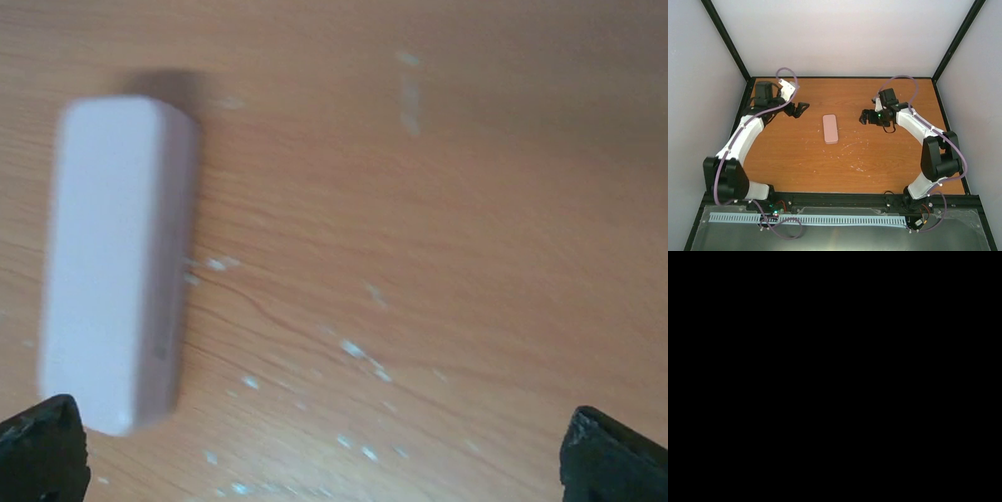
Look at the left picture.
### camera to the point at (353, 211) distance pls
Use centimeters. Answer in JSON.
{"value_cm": 21.3}

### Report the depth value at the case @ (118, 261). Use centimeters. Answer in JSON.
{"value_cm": 23.0}

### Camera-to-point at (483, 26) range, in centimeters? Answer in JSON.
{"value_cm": 19.3}

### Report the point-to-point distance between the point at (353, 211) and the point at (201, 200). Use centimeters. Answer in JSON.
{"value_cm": 8.3}

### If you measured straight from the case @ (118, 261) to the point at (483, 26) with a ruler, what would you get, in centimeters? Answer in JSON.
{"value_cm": 19.0}

